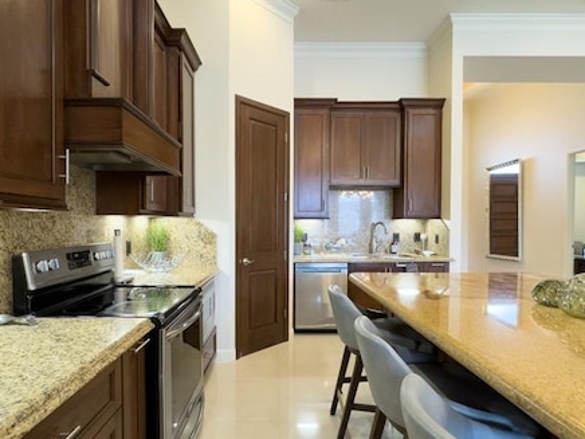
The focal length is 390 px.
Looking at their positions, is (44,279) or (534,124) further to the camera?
(534,124)

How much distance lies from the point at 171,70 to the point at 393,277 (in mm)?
2184

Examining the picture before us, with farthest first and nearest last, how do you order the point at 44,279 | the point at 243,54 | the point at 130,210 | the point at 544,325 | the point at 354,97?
the point at 354,97, the point at 243,54, the point at 130,210, the point at 44,279, the point at 544,325

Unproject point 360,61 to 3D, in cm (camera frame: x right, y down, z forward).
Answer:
(83, -196, 499)

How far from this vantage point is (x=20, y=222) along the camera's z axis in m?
1.70

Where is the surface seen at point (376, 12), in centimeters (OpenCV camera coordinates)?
(87, -216, 423)

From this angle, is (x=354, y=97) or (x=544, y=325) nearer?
(x=544, y=325)

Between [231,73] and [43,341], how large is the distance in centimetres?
288

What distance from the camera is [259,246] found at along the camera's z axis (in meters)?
3.74

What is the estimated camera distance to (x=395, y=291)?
196 centimetres

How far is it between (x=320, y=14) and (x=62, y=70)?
3.41 m

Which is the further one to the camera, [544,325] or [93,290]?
[93,290]

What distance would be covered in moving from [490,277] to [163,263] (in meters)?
2.30

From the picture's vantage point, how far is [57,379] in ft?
2.90

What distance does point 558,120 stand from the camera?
19.8 ft

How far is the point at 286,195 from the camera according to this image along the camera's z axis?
4.01 meters

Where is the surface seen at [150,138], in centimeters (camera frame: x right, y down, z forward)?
(-66, -37, 180)

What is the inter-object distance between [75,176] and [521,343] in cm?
229

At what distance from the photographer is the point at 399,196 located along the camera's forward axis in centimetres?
482

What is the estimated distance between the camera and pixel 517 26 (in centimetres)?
440

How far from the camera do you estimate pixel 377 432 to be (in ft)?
5.24

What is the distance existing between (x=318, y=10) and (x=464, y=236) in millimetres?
4964

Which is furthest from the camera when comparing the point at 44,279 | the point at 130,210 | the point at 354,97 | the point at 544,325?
the point at 354,97
